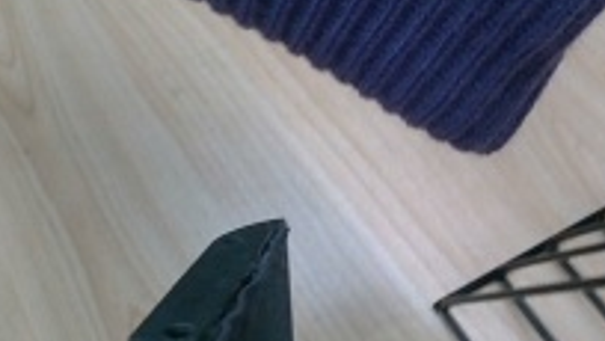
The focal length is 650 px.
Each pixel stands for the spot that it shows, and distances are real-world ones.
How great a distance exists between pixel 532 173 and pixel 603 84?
0.082 meters

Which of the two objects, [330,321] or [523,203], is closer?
[330,321]

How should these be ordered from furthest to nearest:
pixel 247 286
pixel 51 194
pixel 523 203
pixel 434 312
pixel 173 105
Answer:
1. pixel 173 105
2. pixel 51 194
3. pixel 523 203
4. pixel 434 312
5. pixel 247 286

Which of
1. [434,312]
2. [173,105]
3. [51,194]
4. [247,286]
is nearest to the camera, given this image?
[247,286]

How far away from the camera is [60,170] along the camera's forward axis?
1.148 feet

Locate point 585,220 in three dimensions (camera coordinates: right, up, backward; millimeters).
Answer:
(138, -24, -296)

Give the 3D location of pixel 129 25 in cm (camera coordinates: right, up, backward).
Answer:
(-10.0, 8.5, -41.6)

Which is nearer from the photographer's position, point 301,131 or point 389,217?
point 389,217

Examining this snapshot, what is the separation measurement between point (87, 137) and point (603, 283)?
10.59 inches

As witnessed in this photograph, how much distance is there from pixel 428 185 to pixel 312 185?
0.058m

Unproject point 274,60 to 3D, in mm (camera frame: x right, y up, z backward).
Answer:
(-14, 63, -387)

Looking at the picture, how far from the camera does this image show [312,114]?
14.09 inches

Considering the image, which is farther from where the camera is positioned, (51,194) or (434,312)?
(51,194)

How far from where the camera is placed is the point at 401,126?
1.138 feet

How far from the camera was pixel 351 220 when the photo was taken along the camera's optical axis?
313 millimetres

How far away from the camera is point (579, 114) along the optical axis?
0.339m

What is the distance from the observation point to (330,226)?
31.2 cm

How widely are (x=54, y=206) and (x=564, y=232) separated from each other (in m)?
0.246

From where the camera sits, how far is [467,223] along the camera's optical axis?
304 mm

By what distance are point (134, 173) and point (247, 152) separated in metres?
0.056

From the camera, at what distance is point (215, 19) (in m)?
0.413

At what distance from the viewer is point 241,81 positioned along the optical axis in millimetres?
378

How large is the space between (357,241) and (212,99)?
123 mm
